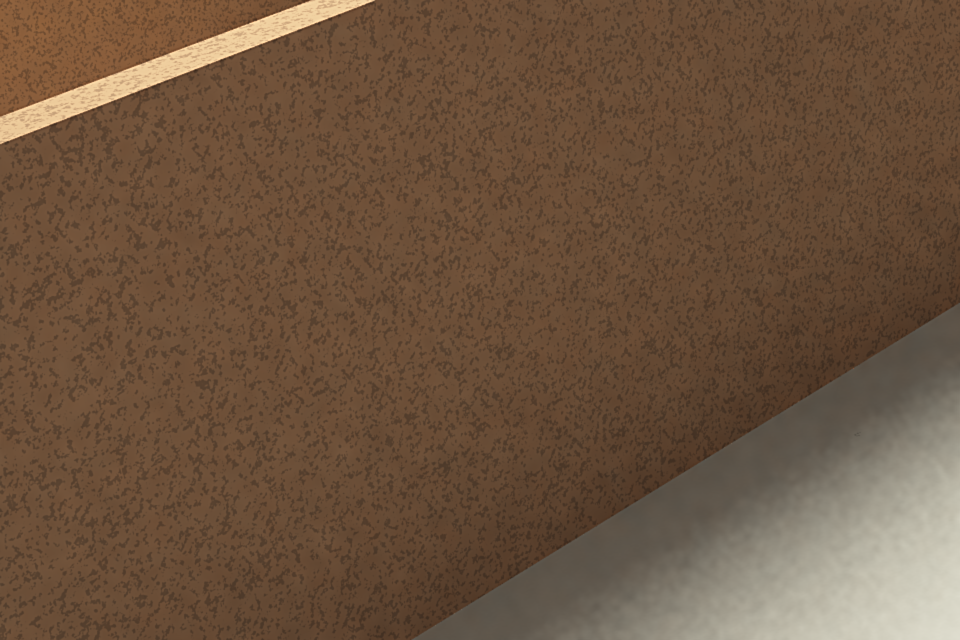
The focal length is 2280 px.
Operator: Which one is more in the foreground, point <607, 235> or point <275, 34>? Answer in a sentence.
Robot: Point <275, 34> sits closer.
Operator: If I'm looking through this camera, how far away is point <401, 263> in metres? A rough figure will do. Tell me briefly.
Robot: Depth: 0.41 metres.
Operator: What is the depth value of point <529, 401> in metres? A rough figure will do. Answer in a sentence.
Robot: The camera is 0.44 metres from point <529, 401>.
Operator: Who's farther from the camera here, point <918, 2> or point <46, 604>? Answer in a sentence.
Robot: Point <918, 2> is more distant.
